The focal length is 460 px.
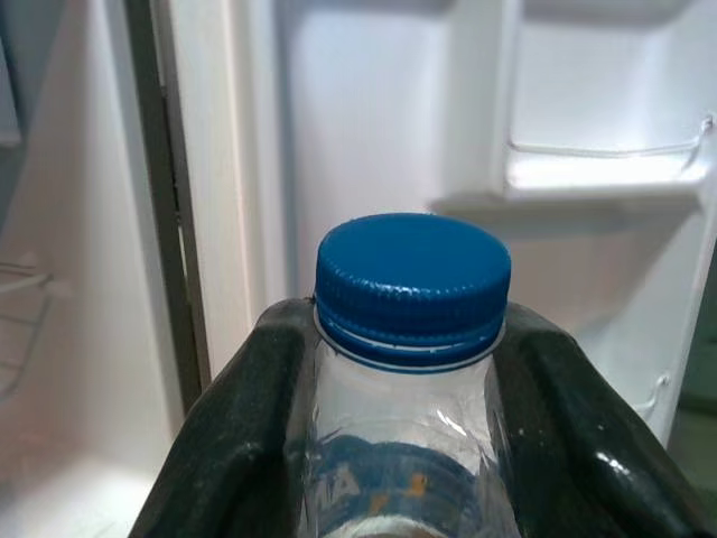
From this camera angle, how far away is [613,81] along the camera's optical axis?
331 millimetres

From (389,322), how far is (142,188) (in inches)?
11.45

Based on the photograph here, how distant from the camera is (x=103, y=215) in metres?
0.326

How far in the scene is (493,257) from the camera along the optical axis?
0.068 meters

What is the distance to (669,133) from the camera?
0.333 m

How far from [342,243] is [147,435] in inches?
15.43

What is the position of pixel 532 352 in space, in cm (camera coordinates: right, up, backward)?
(2.5, -1.2, -6.7)

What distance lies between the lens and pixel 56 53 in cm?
29.4

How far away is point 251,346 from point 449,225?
39 millimetres

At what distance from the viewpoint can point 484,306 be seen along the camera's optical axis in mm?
62

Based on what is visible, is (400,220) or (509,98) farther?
(509,98)

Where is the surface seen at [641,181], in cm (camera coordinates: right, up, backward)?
(19.0, 5.9, -31.0)

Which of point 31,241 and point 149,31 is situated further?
point 31,241

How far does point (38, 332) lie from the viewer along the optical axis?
40.0 cm

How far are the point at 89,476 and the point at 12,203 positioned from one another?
0.243 metres

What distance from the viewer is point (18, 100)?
32.2 cm

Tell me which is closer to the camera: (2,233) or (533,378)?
(533,378)

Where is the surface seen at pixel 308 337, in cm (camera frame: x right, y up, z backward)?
(-0.8, -1.0, -6.8)

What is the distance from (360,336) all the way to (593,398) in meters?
0.032

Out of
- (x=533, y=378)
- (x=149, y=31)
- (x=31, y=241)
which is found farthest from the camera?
(x=31, y=241)

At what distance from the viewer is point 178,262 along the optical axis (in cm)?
31.8

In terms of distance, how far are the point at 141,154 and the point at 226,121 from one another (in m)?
0.083

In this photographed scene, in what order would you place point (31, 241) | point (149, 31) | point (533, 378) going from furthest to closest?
1. point (31, 241)
2. point (149, 31)
3. point (533, 378)
